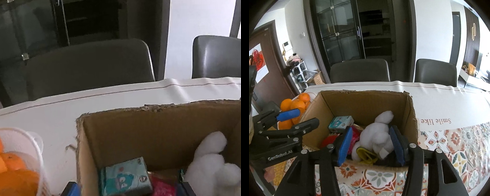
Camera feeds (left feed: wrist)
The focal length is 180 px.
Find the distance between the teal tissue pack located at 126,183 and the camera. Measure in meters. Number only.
0.219

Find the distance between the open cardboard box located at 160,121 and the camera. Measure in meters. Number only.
0.214

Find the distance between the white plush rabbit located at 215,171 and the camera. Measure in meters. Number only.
0.192

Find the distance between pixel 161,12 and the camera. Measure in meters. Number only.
1.179

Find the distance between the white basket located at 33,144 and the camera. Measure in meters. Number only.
0.267

